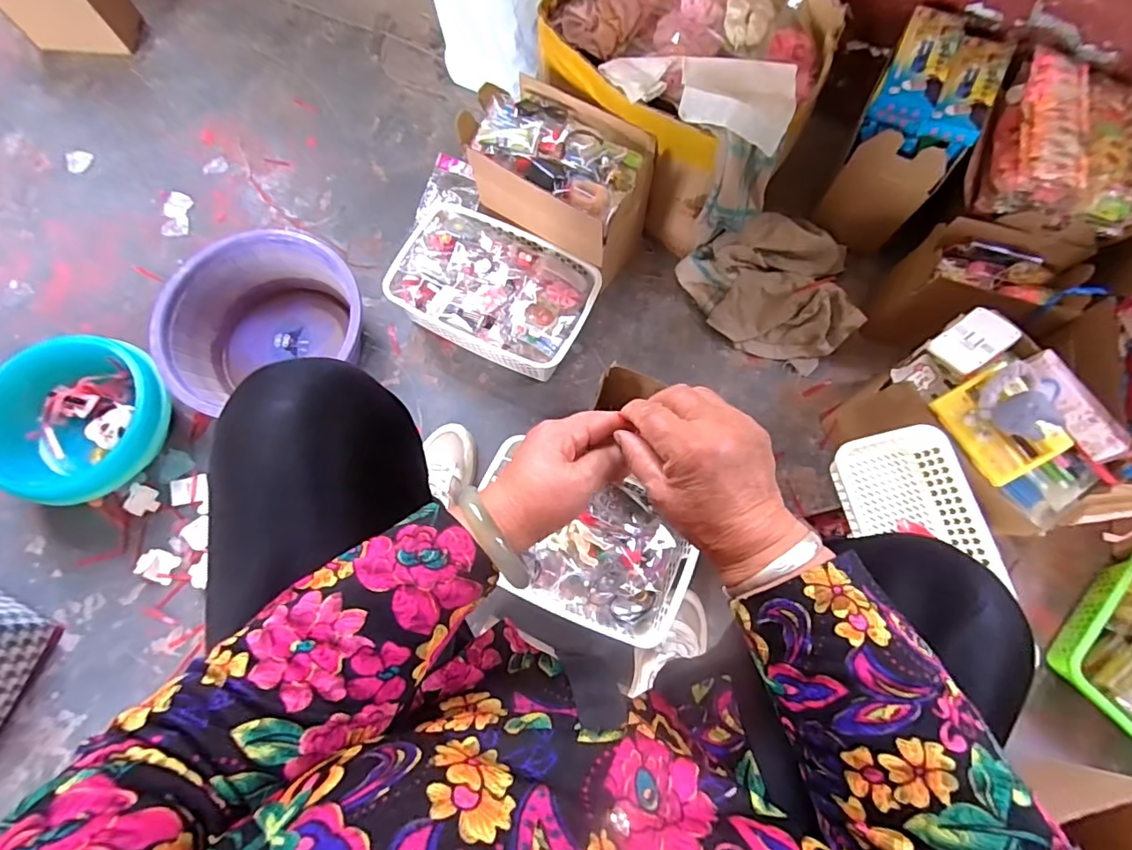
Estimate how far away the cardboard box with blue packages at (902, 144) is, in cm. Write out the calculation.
Opposite edges: (963, 20), (851, 251)
Real size ≈ 40.4 cm
Apparent size = √((963 - 851)² + (251 - 20)²) = 257 px
Focal length ≈ 520 px
Depth = focal length × real size / apparent size = 520 × 40.4 / 257 = 81.7 cm
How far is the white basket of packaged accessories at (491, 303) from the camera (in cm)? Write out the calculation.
Opposite edges: (404, 242), (581, 329)
Real size ≈ 31.3 cm
Apparent size = √((581 - 404)² + (329 - 242)²) = 197 px
Depth = focal length × real size / apparent size = 520 × 31.3 / 197 = 82.6 cm
